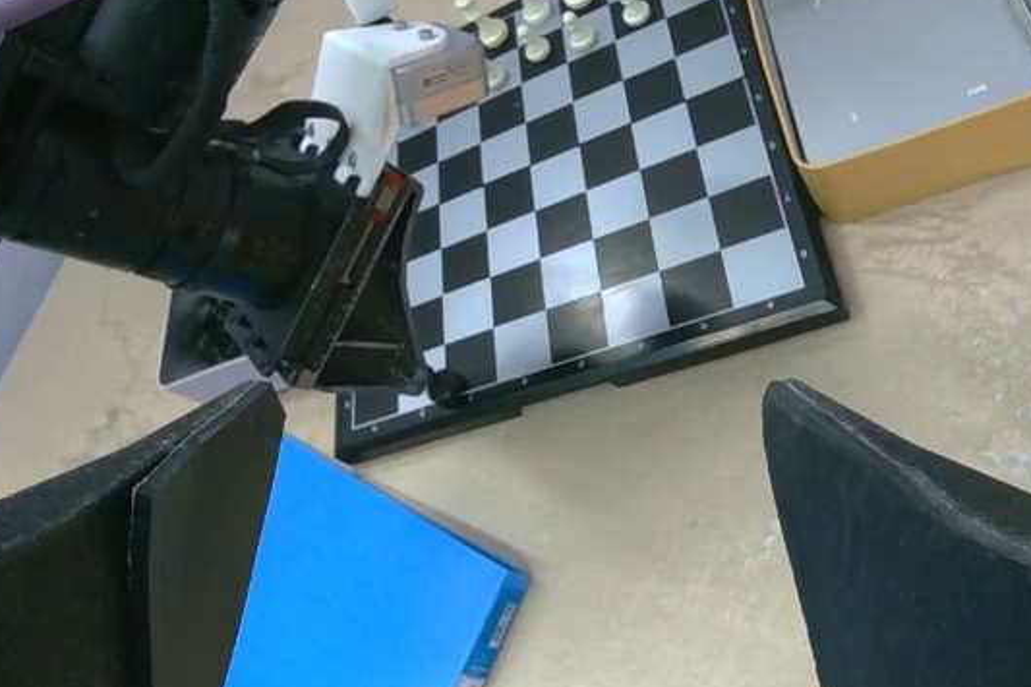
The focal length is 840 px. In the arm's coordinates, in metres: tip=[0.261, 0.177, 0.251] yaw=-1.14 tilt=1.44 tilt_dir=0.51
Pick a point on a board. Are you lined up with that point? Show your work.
Board: pixel (618, 254)
Spot straight below the gripper: (832, 611)
Offset right in the image ≈ -0.071 m
Offset up in the image ≈ 0.177 m
Image right, in the arm's axes = (cos(yaw), sin(yaw)) = (cos(-1.14), sin(-1.14)) = (0.418, -0.909)
Image up, in the arm's axes = (-sin(yaw), cos(yaw)) = (0.909, 0.418)
Move = offset right × image right + offset up × image up = -0.071 × (0.418, -0.909) + 0.177 × (0.909, 0.418) = (0.131, 0.139) m
New position = tip + move = (0.261, 0.177) + (0.131, 0.139) = (0.392, 0.316) m
Length of the move = √(0.131² + 0.139²) = 0.191 m
Lined up (within 0.02 m)? 0.191 ≥ 0.02, so no
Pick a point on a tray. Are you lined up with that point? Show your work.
Tray: pixel (919, 31)
Spot straight below the gripper: (832, 611)
Offset right in the image ≈ 0.090 m
Offset up in the image ≈ 0.261 m
Image right, in the arm's axes = (cos(yaw), sin(yaw)) = (cos(-1.14), sin(-1.14)) = (0.418, -0.909)
Image up, in the arm's axes = (-sin(yaw), cos(yaw)) = (0.909, 0.418)
Move = offset right × image right + offset up × image up = 0.090 × (0.418, -0.909) + 0.261 × (0.909, 0.418) = (0.275, 0.027) m
New position = tip + move = (0.261, 0.177) + (0.275, 0.027) = (0.536, 0.204) m
Length of the move = √(0.275² + 0.027²) = 0.276 m
Lined up (within 0.02 m)? 0.276 ≥ 0.02, so no
